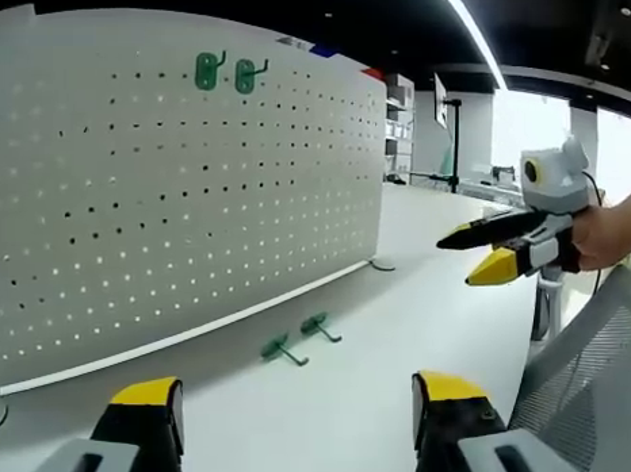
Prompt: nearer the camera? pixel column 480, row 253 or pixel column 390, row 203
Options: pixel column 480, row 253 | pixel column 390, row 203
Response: pixel column 480, row 253

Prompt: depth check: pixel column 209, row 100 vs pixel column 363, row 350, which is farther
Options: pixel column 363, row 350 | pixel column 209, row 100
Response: pixel column 363, row 350

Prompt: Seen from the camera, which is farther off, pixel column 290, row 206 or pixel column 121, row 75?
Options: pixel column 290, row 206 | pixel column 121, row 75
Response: pixel column 290, row 206

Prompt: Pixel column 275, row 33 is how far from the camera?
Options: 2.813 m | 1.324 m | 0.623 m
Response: 2.813 m

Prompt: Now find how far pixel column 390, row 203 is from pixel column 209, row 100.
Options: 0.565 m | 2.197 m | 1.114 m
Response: 1.114 m

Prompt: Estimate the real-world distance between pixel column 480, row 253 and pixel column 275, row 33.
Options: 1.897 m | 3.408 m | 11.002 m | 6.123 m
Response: 3.408 m

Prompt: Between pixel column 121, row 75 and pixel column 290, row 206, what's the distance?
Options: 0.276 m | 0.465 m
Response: 0.276 m

